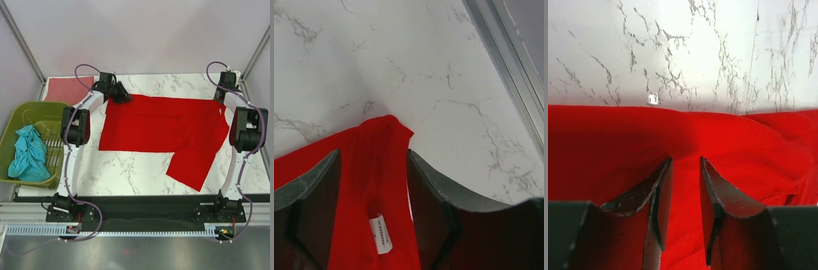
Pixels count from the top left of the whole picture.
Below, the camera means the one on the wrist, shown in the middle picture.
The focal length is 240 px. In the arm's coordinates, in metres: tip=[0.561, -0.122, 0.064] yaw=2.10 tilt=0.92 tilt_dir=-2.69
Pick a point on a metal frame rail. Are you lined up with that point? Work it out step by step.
Metal frame rail: at (511, 56)
Going straight down, the gripper lands at: (368, 152)
Error right in the image ≈ 0.132 m
Error up in the image ≈ 0.084 m
Image right, in the arm's axes = (cos(yaw), sin(yaw)) = (cos(2.10), sin(2.10)) = (-0.505, 0.863)
Image up, in the arm's axes = (-sin(yaw), cos(yaw)) = (-0.863, -0.505)
Move = error right * image right + error up * image up = 0.132 * (-0.505, 0.863) + 0.084 * (-0.863, -0.505) = (-0.139, 0.071) m
New position = tip + move = (0.561, -0.122) + (-0.139, 0.071) = (0.422, -0.051) m
Length of the move = sqrt((-0.139)^2 + 0.071^2) = 0.156 m
Lined up (within 0.02 m)? 0.156 >= 0.02, so no
